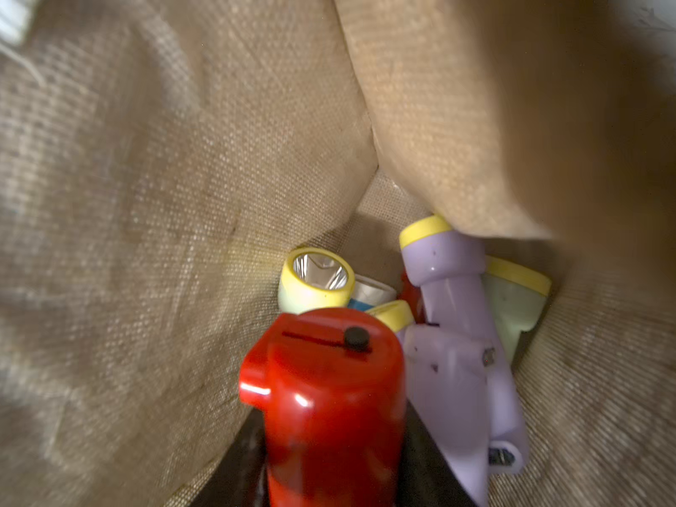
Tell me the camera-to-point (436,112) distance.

About 3.1 inches from the camera.

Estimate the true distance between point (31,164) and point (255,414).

Somewhere around 2.7 inches.

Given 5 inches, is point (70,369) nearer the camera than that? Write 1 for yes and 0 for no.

1

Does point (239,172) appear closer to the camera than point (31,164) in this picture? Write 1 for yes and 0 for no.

0

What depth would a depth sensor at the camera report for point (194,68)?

It's roughly 2.7 inches from the lens.

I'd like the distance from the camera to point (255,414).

2.8 inches from the camera.

